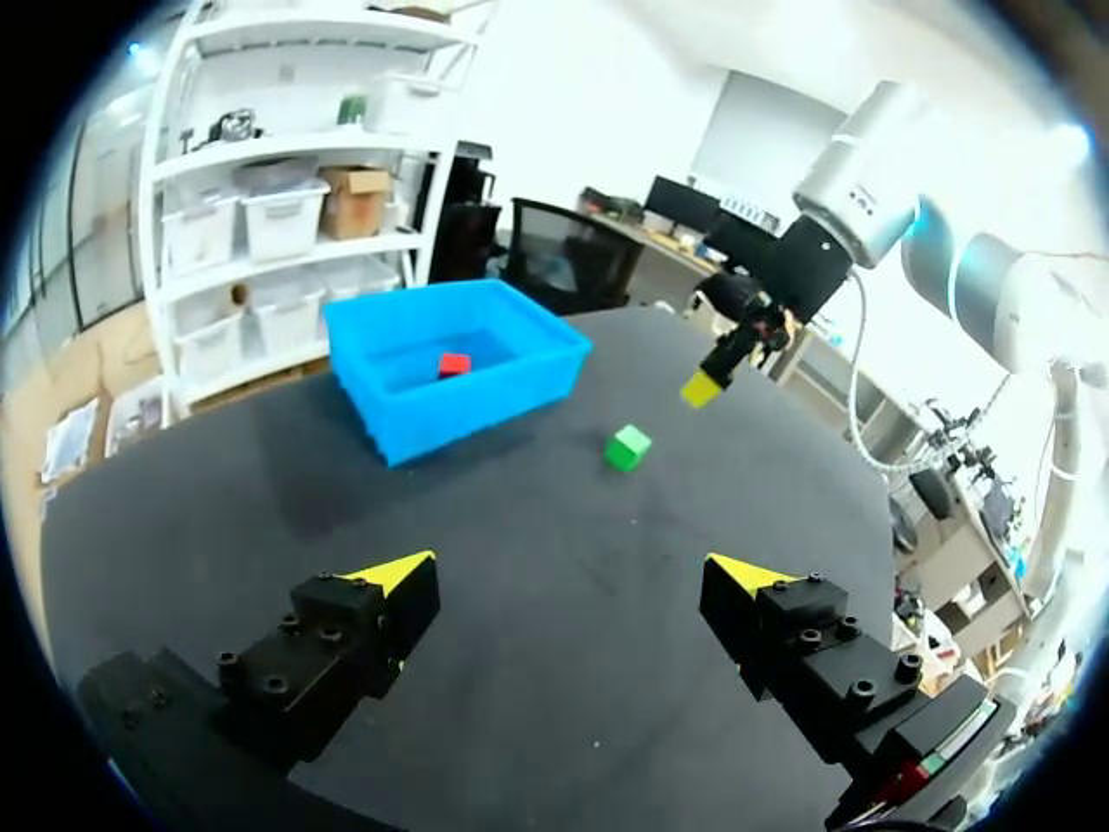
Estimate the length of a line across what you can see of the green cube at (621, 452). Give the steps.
Physical size: about 4.4 cm
Edge pixels: (612, 465), (640, 430)
Size in the image = sqrt((640 - 612)^2 + (465 - 430)^2) = 45 px
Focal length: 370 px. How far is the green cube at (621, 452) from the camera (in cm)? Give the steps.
Depth = focal length * physical size / size in the image = 370 * 4.4 / 45 = 36.2 cm
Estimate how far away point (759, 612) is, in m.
0.066
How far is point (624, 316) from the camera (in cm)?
69.1
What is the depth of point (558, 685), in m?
0.180
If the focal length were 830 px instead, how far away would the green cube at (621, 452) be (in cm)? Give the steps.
Depth = focal length * physical size / size in the image = 830 * 4.4 / 45 = 81.2 cm
